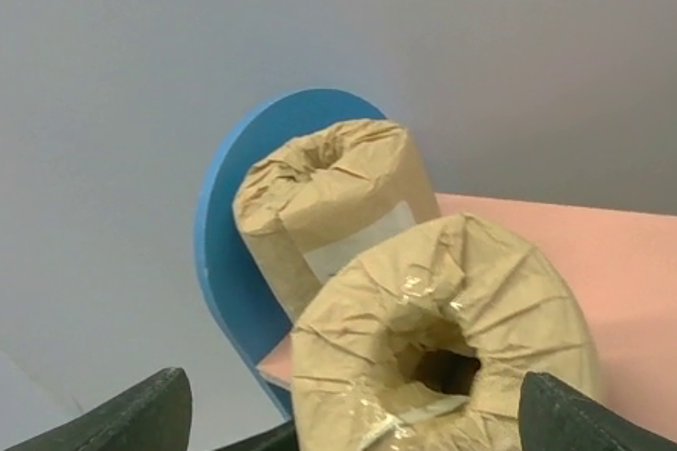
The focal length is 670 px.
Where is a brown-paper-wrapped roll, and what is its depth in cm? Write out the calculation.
Pixel: (445, 316)
Endpoints: (295, 409), (590, 338)
Size in the image = sqrt((590 - 295)**2 + (409 - 338)**2) = 303 px
True size ~ 9.9 cm
Depth = focal length * true size / size in the image = 670 * 9.9 / 303 = 21.9 cm
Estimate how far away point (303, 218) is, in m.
0.33
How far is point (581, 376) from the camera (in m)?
0.20
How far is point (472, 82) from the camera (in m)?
0.48
